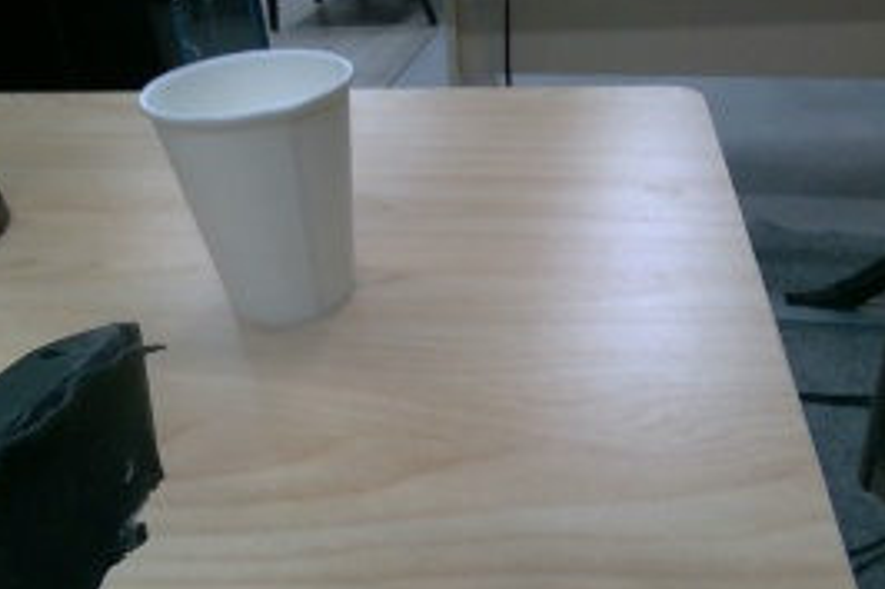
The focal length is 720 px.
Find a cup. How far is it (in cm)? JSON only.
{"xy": [261, 181], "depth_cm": 24.7}
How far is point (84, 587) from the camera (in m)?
0.07
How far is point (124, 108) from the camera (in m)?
0.53
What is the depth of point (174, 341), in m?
0.29
